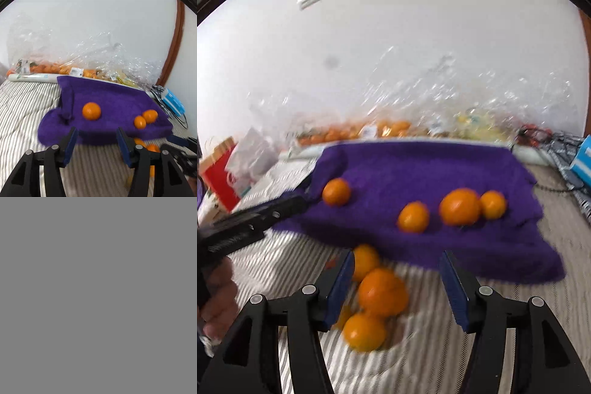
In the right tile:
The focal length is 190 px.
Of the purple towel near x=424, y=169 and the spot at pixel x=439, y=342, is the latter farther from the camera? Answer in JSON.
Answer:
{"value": false}
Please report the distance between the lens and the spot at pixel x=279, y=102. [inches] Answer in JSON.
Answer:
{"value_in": 12.2}
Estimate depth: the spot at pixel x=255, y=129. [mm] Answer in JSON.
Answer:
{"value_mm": 480}
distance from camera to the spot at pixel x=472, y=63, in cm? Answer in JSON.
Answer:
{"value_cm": 33.5}
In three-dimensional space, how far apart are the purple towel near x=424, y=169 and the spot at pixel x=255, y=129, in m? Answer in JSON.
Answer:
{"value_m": 0.589}
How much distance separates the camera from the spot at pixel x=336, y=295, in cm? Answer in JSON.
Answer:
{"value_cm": 7.5}
